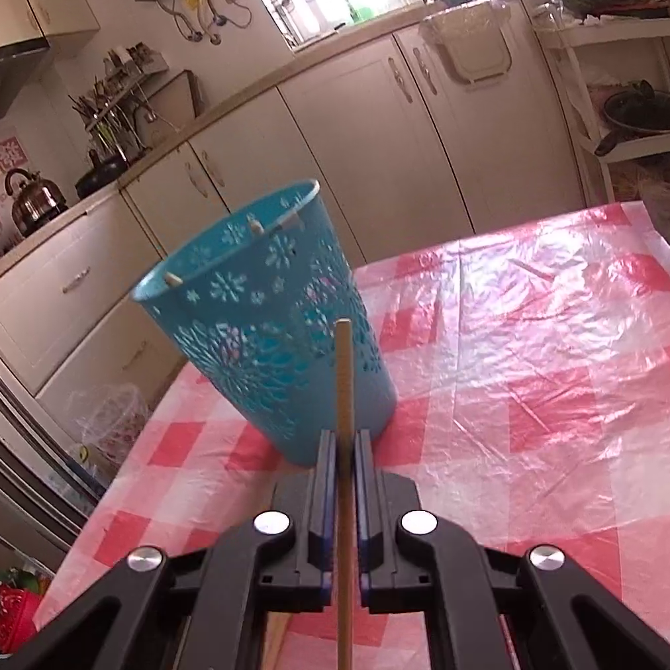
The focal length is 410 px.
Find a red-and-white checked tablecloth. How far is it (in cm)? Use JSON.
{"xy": [579, 377], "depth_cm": 22.0}
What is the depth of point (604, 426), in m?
0.186
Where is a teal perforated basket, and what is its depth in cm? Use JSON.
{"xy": [274, 324], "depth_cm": 19.8}
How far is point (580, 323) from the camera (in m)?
0.251
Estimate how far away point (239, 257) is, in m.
0.175
